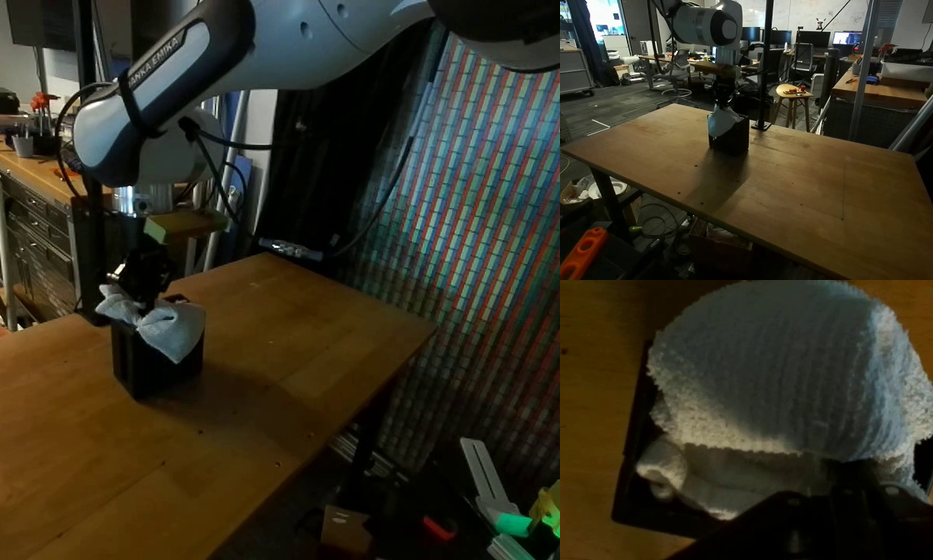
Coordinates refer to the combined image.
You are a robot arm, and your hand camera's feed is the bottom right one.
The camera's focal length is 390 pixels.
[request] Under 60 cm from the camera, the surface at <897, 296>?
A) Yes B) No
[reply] A)
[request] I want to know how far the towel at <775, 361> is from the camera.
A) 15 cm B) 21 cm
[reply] A)
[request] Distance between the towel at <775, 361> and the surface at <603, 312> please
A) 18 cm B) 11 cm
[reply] A)
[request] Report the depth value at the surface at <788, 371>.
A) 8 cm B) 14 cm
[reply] B)
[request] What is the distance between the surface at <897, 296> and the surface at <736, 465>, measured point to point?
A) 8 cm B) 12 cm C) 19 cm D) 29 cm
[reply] C)
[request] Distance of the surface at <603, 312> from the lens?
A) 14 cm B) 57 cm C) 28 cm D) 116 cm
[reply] C)
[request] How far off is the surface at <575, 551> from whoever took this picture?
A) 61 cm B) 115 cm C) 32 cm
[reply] C)
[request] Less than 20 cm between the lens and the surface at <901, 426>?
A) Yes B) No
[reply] A)
